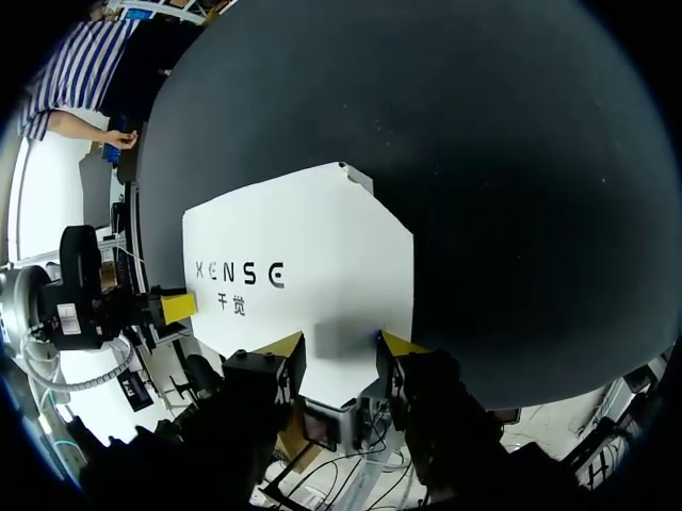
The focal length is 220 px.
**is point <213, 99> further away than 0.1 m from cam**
Yes.

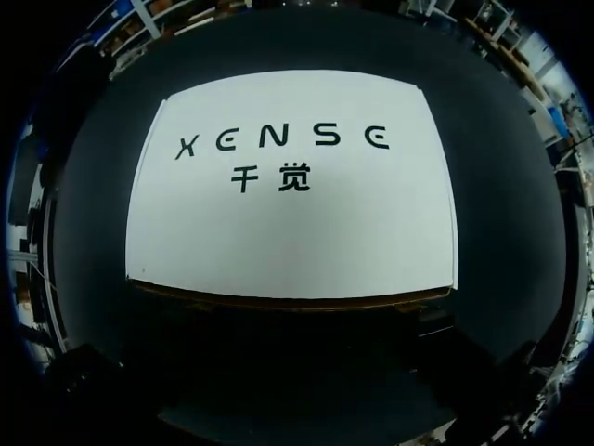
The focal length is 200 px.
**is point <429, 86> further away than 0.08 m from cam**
Yes.

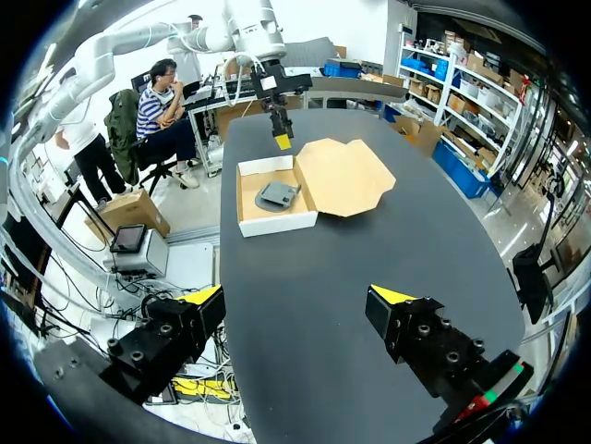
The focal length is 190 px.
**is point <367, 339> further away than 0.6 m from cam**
No.

